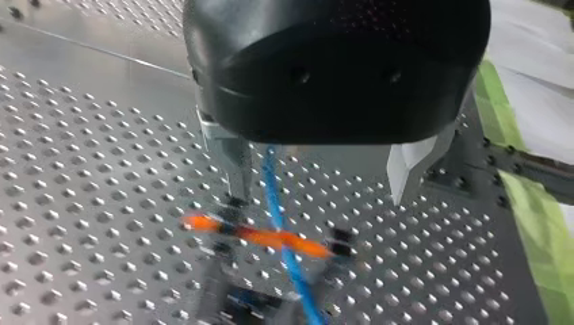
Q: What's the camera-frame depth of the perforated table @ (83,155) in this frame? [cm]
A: 30.2
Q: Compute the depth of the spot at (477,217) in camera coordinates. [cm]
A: 36.3
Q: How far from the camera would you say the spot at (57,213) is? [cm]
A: 26.4
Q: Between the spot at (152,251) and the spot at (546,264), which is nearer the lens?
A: spot at (152,251)
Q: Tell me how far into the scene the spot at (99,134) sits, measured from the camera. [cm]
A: 32.0
